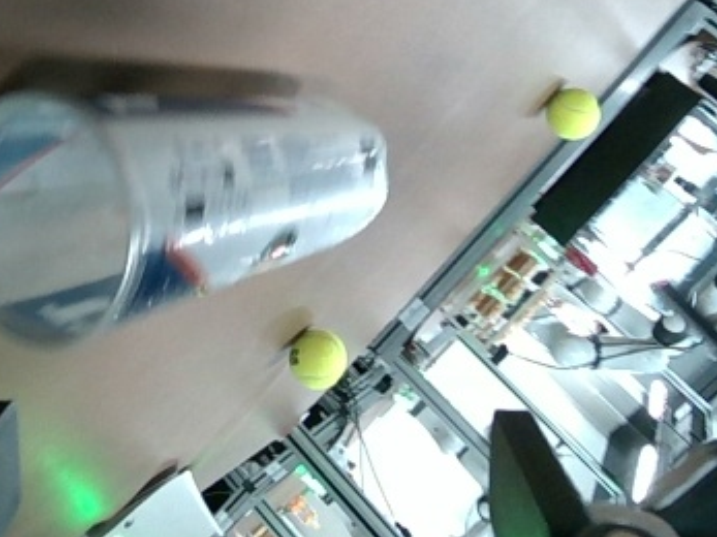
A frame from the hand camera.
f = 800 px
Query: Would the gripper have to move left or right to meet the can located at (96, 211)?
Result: left
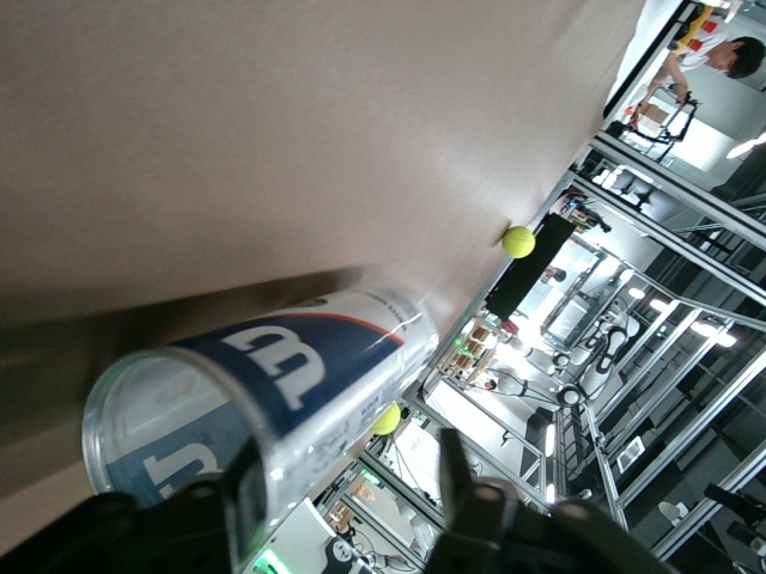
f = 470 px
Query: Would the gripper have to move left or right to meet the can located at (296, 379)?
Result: left
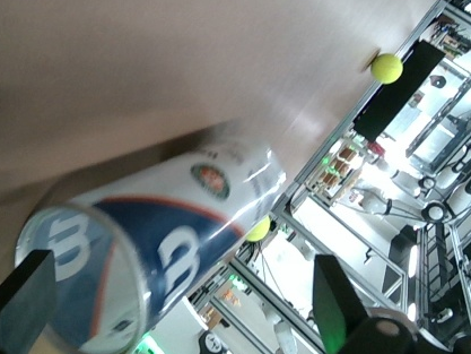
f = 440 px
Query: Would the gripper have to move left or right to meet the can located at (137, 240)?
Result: left
